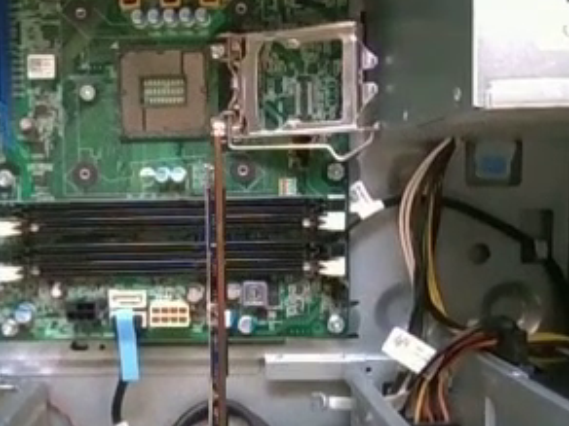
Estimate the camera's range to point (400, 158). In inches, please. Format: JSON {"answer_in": 15}
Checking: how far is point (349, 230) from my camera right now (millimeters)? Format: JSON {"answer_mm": 371}
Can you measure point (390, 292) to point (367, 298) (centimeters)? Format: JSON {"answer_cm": 1}
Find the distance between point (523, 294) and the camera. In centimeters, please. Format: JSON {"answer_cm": 39}
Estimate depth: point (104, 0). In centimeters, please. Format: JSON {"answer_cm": 36}
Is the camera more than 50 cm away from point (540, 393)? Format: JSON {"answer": false}
